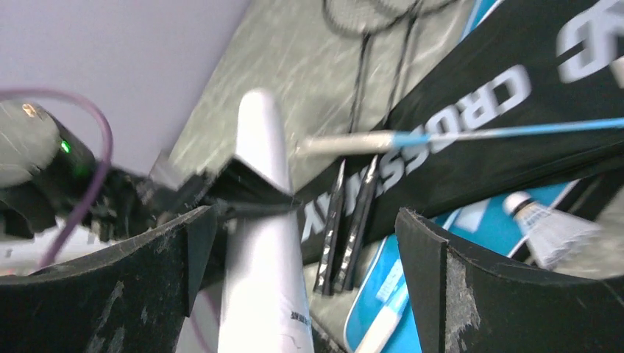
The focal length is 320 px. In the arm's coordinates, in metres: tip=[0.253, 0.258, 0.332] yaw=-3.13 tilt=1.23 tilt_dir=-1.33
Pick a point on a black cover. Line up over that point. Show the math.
Black cover: at (510, 66)
Where the gripper would land: (441, 250)
Offset right in the image: about 0.105 m
Offset up in the image: about 0.216 m
Image right, in the arm's axes = (cos(yaw), sin(yaw)) = (cos(-3.13), sin(-3.13)) = (-1.000, -0.012)
Image up, in the arm's axes = (-sin(yaw), cos(yaw)) = (0.012, -1.000)
Move = offset right * image right + offset up * image up = 0.105 * (-1.000, -0.012) + 0.216 * (0.012, -1.000) = (-0.102, -0.217) m
Target = tip + move = (0.253, 0.258) + (-0.102, -0.217) = (0.151, 0.041) m
Length of the move = sqrt((-0.102)^2 + (-0.217)^2) = 0.240 m
Already lined up (within 0.02 m)? 0.240 >= 0.02, so no
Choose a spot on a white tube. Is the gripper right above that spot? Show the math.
White tube: at (265, 312)
Where the gripper would land: (441, 250)
Offset right in the image: about -0.070 m
Offset up in the image: about -0.052 m
Image right, in the arm's axes = (cos(yaw), sin(yaw)) = (cos(-3.13), sin(-3.13)) = (-1.000, -0.012)
Image up, in the arm's axes = (-sin(yaw), cos(yaw)) = (0.012, -1.000)
Move = offset right * image right + offset up * image up = -0.070 * (-1.000, -0.012) + (-0.052) * (0.012, -1.000) = (0.069, 0.053) m
Target = tip + move = (0.253, 0.258) + (0.069, 0.053) = (0.322, 0.311) m
Length of the move = sqrt(0.069^2 + 0.053^2) = 0.087 m
Lined up (within 0.02 m)? 0.087 >= 0.02, so no
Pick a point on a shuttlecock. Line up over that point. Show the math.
Shuttlecock: at (558, 232)
Where the gripper would land: (441, 250)
Offset right in the image: about 0.116 m
Offset up in the image: about 0.013 m
Image right, in the arm's axes = (cos(yaw), sin(yaw)) = (cos(-3.13), sin(-3.13)) = (-1.000, -0.012)
Image up, in the arm's axes = (-sin(yaw), cos(yaw)) = (0.012, -1.000)
Move = offset right * image right + offset up * image up = 0.116 * (-1.000, -0.012) + 0.013 * (0.012, -1.000) = (-0.116, -0.014) m
Target = tip + move = (0.253, 0.258) + (-0.116, -0.014) = (0.137, 0.244) m
Length of the move = sqrt((-0.116)^2 + (-0.014)^2) = 0.117 m
Already lined up (within 0.02 m)? 0.117 >= 0.02, so no
